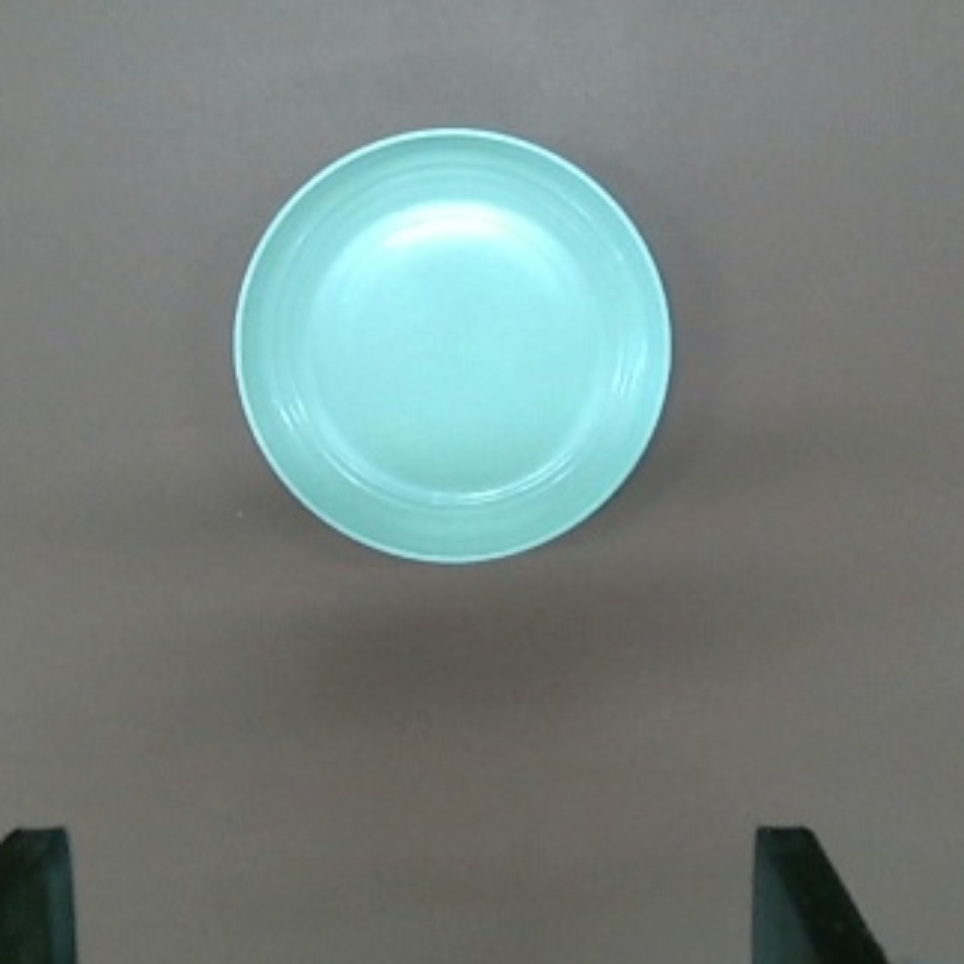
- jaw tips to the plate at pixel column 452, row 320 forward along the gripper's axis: 39 centimetres
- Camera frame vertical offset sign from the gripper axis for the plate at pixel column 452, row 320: up
